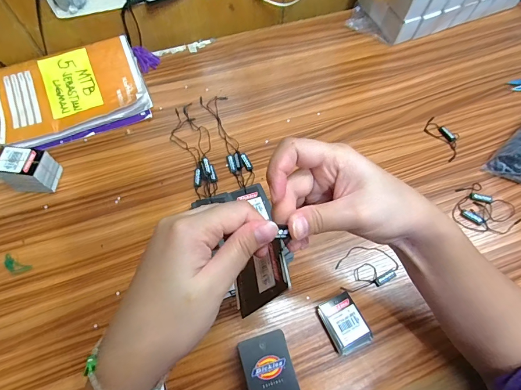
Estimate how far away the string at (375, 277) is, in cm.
40.1
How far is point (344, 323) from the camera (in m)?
0.360
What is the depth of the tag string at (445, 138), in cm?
48.8
